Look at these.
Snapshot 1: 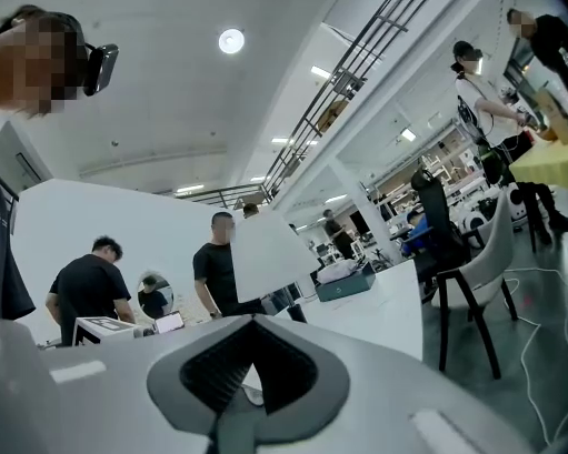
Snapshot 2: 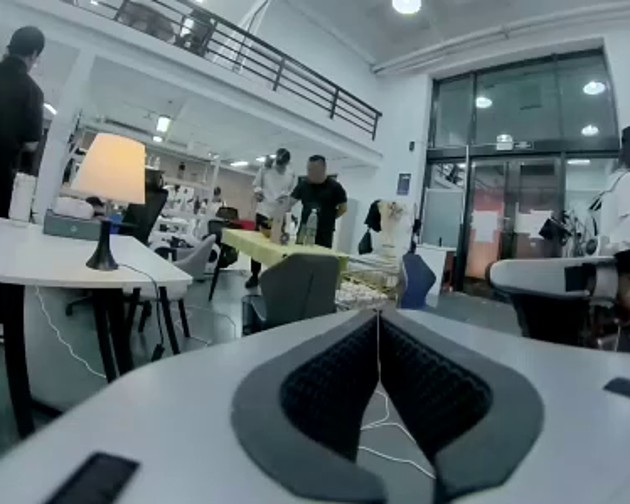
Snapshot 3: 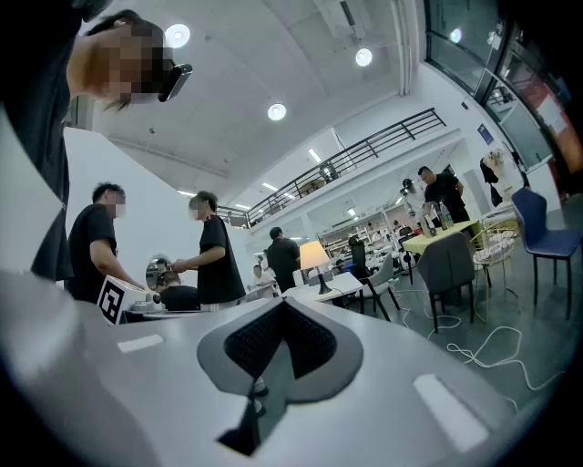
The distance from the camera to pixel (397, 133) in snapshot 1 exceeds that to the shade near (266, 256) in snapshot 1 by 9.7 feet.
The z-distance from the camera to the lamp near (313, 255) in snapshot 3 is 2.8 feet.
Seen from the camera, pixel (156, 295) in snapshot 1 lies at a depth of 5.1 feet.
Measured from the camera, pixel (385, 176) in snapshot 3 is 9.7 feet away.
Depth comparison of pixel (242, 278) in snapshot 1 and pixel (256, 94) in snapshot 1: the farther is pixel (256, 94) in snapshot 1.
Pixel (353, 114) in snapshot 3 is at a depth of 11.2 feet.
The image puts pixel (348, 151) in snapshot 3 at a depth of 11.8 feet.
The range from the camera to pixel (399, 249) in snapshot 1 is 8.8 feet.
